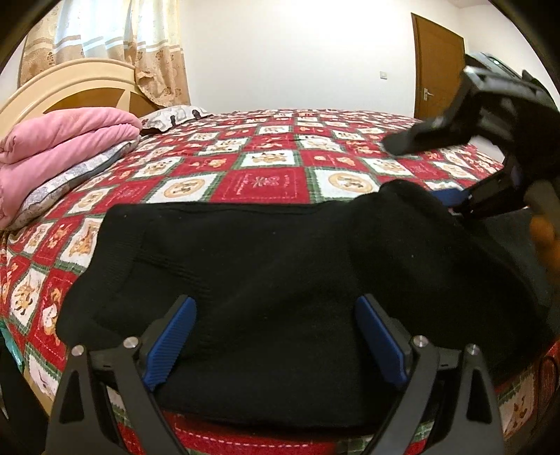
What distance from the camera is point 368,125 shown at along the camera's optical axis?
0.653 m

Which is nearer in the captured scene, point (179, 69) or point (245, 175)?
point (245, 175)

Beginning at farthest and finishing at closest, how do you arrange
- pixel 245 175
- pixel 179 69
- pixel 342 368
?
pixel 179 69 → pixel 245 175 → pixel 342 368

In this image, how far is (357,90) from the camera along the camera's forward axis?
69.01 inches

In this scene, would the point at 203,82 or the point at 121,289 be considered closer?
the point at 121,289

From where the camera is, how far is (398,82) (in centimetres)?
162.6

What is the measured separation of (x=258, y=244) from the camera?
0.136m

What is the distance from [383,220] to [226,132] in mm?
526

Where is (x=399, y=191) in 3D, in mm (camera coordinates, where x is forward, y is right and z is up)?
(147, 100, 38)

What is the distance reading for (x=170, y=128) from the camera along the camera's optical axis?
0.839 metres

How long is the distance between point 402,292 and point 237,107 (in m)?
2.263

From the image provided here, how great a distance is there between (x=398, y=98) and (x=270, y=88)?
58.09 inches

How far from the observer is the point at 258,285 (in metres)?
0.111

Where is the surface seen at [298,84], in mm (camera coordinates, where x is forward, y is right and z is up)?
(1736, 250, 1548)

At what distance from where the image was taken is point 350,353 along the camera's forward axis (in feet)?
0.279

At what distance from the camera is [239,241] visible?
137mm

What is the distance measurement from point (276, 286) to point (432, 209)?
12.7cm
